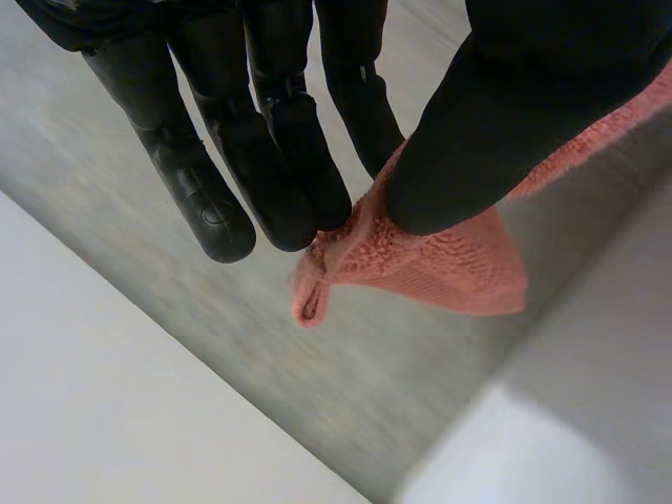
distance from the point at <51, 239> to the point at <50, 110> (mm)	189
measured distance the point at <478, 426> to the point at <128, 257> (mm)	527
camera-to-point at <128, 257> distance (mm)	596
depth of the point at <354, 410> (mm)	576
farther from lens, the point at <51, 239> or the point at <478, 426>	point at <51, 239>
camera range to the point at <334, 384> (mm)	577
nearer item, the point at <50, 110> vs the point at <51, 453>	point at <51, 453>
